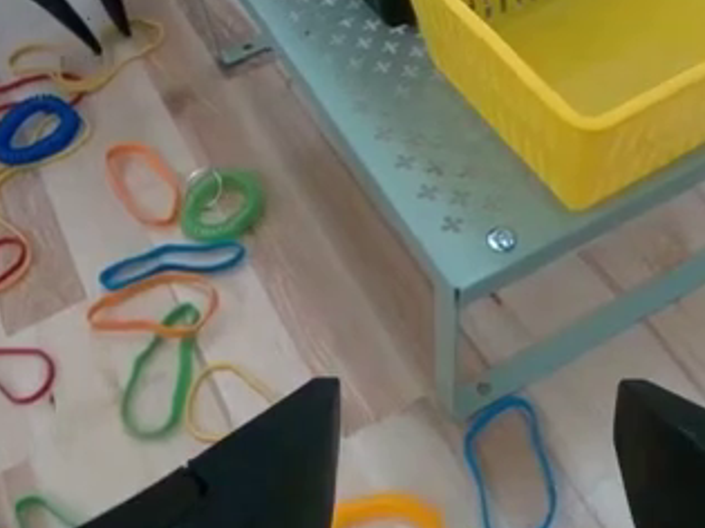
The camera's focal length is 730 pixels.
**Question:** So how far away from us is the point at <677, 27> in this picture? Answer in a sentence.
**Answer:** The camera is separated from the point at <677, 27> by 27.7 cm.

**Question:** Which is farther away in this picture, the low pale-green stand @ <433, 168> or the point at <12, 506>? Answer in a sentence.
**Answer:** Comparing the point at <12, 506> and the low pale-green stand @ <433, 168>, the more distant object is the point at <12, 506>.

**Question:** What's the range from the camera to the point at <589, 99>? Answer in a sentence.
**Answer:** The point at <589, 99> sits 26.2 cm from the camera.

**Question:** distance camera the point at <634, 305>
Answer in a sentence.
**Answer:** By my estimate, the point at <634, 305> is 36.3 cm from the camera.

**Question:** The low pale-green stand @ <433, 168> to the point at <576, 155>, how far? Answer in a sentence.
**Answer:** As the crow flies, the low pale-green stand @ <433, 168> to the point at <576, 155> is 6.6 cm.

